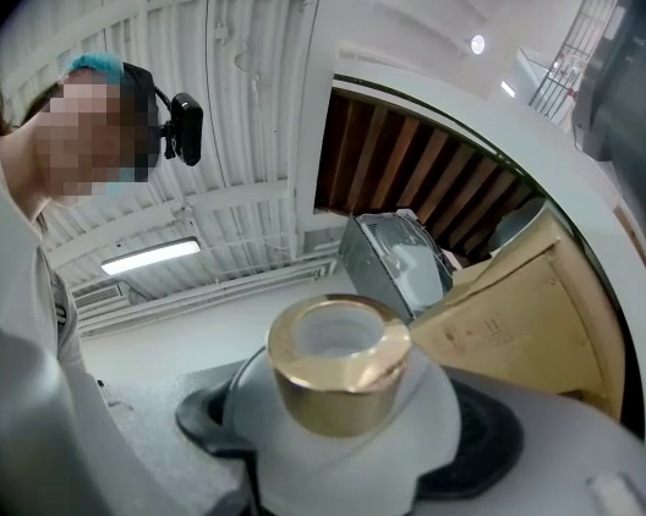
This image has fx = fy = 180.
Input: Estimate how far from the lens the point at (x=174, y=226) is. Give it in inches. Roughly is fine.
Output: I'd estimate 72in.
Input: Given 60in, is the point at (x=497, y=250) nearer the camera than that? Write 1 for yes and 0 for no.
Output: 1
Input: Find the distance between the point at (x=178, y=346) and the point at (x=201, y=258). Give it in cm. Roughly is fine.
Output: They're about 136cm apart.
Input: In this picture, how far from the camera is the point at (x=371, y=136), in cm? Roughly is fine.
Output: That's 151cm.
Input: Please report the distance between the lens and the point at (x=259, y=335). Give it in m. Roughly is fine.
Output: Looks like 2.50m.
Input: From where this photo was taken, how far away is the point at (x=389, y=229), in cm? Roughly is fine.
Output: 128cm from the camera.
